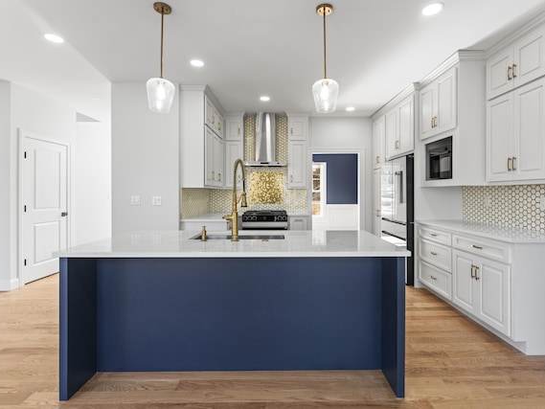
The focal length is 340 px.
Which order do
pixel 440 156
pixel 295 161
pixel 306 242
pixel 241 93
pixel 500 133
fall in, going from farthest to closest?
pixel 295 161
pixel 241 93
pixel 440 156
pixel 500 133
pixel 306 242

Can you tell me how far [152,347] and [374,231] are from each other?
13.5ft

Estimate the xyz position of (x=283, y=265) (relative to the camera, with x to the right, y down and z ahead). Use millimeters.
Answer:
(71, 404, 2239)

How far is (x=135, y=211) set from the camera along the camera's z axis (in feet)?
13.6

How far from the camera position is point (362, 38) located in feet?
9.70

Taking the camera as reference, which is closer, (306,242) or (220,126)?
(306,242)

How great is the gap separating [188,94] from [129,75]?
676 millimetres

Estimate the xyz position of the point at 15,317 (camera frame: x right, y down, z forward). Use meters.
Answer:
(-2.48, 1.09, 3.37)

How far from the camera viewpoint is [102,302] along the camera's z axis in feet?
7.45

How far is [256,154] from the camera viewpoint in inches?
215

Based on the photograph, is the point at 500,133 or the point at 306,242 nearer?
the point at 306,242

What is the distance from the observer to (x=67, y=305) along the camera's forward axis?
198cm

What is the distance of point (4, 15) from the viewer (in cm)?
272

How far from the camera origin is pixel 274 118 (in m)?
5.49

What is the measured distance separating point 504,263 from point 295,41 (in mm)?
2517

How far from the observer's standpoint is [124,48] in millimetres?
3211

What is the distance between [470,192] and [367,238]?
225 centimetres

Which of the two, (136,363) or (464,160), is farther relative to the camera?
(464,160)

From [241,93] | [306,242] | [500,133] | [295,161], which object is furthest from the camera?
[295,161]

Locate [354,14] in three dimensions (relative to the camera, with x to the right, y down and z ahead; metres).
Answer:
(0.63, -1.45, 2.58)

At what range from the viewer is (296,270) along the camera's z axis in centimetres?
224

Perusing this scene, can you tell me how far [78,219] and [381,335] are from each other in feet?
20.0

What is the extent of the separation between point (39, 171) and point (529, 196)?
583 centimetres
